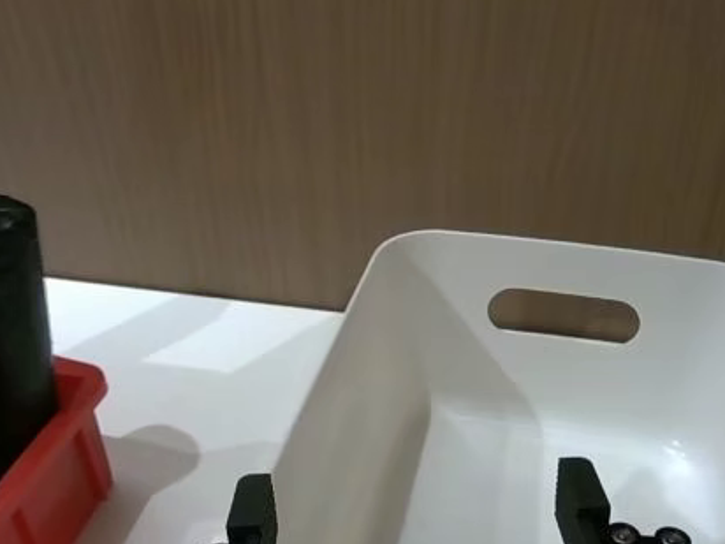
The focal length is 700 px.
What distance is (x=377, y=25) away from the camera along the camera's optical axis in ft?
1.279

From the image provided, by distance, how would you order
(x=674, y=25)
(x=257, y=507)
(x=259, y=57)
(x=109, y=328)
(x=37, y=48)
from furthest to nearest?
(x=109, y=328) → (x=37, y=48) → (x=259, y=57) → (x=674, y=25) → (x=257, y=507)

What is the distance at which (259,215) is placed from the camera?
47.8 cm

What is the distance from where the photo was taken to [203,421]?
41.7cm

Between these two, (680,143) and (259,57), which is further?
(259,57)

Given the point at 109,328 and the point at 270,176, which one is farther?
the point at 109,328

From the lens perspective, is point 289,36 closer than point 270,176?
Yes

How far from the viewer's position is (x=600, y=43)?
36.7cm

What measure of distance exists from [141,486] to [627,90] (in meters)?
0.342

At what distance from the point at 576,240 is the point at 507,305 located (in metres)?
0.067

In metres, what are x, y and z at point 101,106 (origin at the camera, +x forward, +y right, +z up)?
(0.460, -0.170, 0.108)

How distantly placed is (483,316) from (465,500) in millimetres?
98

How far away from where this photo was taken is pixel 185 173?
473 mm

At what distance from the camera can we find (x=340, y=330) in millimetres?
293

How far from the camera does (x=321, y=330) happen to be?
487 millimetres

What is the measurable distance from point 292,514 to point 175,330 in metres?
0.292

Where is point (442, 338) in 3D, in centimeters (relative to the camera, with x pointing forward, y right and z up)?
(39.0, 4.5, -3.8)

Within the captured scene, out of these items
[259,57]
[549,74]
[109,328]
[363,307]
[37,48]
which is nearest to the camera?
[363,307]

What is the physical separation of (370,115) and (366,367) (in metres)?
0.165

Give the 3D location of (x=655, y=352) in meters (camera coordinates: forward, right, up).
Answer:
(0.363, 0.157, -0.043)

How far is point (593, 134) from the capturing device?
0.395 meters

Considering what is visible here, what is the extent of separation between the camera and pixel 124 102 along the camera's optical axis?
1.489 feet

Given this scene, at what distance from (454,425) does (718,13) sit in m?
0.265
